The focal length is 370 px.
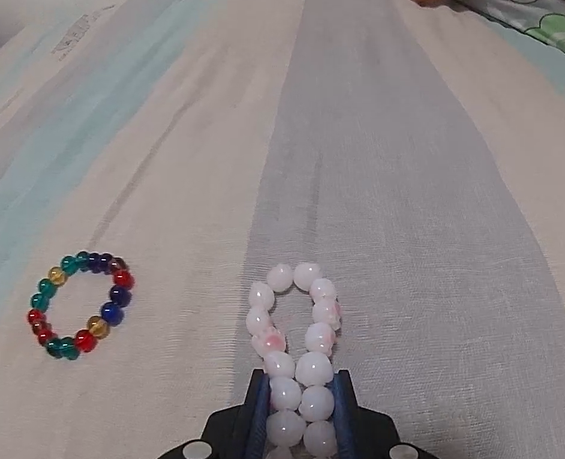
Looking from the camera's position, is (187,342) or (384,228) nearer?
(187,342)

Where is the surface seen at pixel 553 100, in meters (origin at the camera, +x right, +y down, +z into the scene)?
(0.263, -0.143, 0.281)

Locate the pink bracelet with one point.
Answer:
(298,357)

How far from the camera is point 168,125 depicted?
29.1 centimetres

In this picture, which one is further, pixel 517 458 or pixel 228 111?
pixel 228 111

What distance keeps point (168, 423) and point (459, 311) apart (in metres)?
0.129

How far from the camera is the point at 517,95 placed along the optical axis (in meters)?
0.284

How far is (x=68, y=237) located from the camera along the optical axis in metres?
0.211

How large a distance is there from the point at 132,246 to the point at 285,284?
9.3 centimetres

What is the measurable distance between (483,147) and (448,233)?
3.74 inches

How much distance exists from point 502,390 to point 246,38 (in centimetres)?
46.4

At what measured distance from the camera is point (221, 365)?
0.138 metres

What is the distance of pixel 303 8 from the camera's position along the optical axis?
509mm

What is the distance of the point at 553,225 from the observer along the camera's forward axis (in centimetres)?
16.8

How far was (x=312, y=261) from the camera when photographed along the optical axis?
0.554 ft

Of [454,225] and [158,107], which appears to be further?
[158,107]

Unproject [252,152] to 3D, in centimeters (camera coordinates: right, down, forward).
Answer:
(-2.0, -5.1, 24.1)

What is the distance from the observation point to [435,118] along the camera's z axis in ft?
0.827
